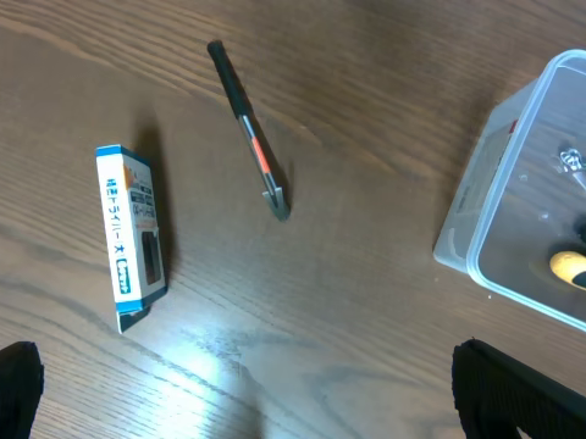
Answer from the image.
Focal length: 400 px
Measure how far the fat yellow-and-black handle is from the gripper's fingertips. I need it in centimetres. Digits only.
37.6
How far am I from the container at [521, 201], measured at the fingertips? I need it in centimetres. Digits only.
38.2
